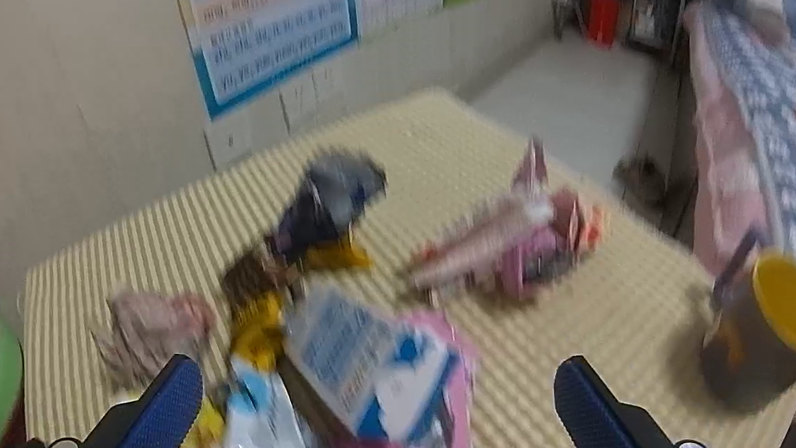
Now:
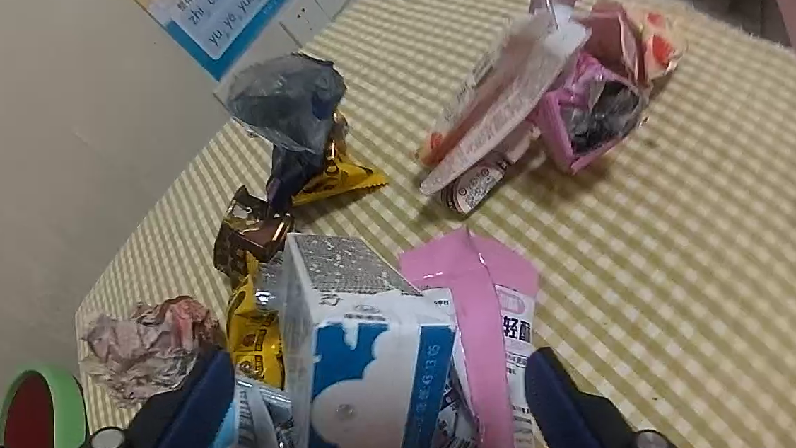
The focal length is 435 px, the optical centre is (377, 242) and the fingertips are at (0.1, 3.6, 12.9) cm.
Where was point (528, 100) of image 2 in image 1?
[502, 241]
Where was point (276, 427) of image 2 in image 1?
[291, 407]
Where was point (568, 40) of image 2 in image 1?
[540, 211]
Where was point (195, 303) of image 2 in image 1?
[206, 306]
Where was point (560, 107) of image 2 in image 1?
[523, 254]
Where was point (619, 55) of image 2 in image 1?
[566, 228]
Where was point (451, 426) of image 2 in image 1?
[434, 423]
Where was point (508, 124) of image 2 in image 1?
[484, 254]
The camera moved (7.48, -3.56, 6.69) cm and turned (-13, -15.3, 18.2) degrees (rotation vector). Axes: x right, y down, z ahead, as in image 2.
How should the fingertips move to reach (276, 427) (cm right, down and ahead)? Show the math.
Same point in image 1: (291, 407)
Lens distortion: large, but it mostly cancels out here
With the camera's turn undone = (291, 407) rotated by (13, 15.3, -18.2) degrees = (446, 301)
Disparity in x = 446 - 276 = 170 px
Pixels from centre = 446 - 377 = 69 px
Depth = (focal length * move right - pixels from centre * move ahead) / disparity = (435 * 7.48 - 69 * 6.69) / 170 = (3253.8 - 461.61) / 170 = 2792.19 / 170 = 16.4 cm
Right of the camera ≈ -4.2 cm
Down from the camera ≈ 7.6 cm
Offset = (right, down, depth) - fingertips = (-4.2, 7.6, 16.4) - (0.1, 3.6, 12.9) = (-4.3, 4.0, 3.5) cm
Would the fingertips close on that exact spot? no
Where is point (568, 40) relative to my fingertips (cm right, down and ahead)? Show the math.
Same point in image 1: (540, 211)
Lens distortion: too large to triangulate
Depth by eye ≈ 16.7 cm
Right of the camera ≈ 8.6 cm
Down from the camera ≈ -9.1 cm
Offset = (right, down, depth) - fingertips = (8.6, -9.1, 16.7) - (0.1, 3.6, 12.9) = (8.5, -12.7, 3.8) cm
Would the fingertips close on that exact spot? no
